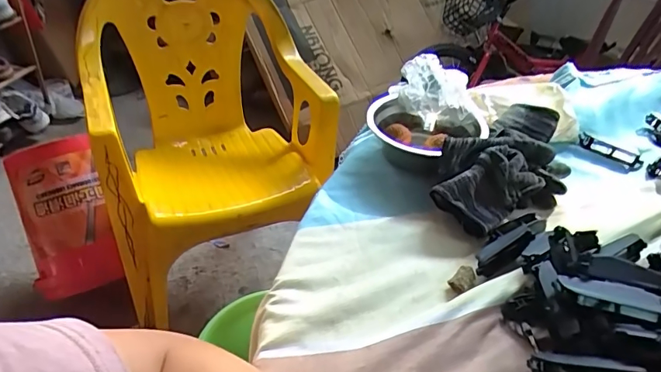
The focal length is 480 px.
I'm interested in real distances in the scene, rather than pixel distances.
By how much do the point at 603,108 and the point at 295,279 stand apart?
54.7cm

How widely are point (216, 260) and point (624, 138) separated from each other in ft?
4.032

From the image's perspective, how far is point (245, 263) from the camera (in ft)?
5.084

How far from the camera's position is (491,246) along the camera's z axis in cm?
44.9

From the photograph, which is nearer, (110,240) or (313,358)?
(313,358)

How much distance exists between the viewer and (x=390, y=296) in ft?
1.357

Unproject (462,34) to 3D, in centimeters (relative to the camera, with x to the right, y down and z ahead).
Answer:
(63.3, -72.6, 230.9)

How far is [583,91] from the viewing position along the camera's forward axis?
29.48 inches

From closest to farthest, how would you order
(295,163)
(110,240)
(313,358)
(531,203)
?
(313,358)
(531,203)
(110,240)
(295,163)

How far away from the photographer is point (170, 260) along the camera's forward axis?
120.3cm

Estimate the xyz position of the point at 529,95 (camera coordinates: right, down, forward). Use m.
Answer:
(0.274, -0.125, 0.665)

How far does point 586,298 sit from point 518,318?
0.188 feet

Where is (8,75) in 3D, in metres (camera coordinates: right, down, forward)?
(-1.391, -0.478, 2.087)

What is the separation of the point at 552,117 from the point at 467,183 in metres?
0.204

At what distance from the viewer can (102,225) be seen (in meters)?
1.210

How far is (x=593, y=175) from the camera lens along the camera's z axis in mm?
578

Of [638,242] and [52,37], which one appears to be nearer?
[638,242]

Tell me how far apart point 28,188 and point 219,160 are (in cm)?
48.5

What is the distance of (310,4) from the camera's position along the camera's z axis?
2103 millimetres

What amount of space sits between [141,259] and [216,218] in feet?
0.767

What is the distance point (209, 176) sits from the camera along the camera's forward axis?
1412mm

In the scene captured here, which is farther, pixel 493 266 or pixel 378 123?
pixel 378 123

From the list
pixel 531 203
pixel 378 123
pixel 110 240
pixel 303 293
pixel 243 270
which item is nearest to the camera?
pixel 303 293
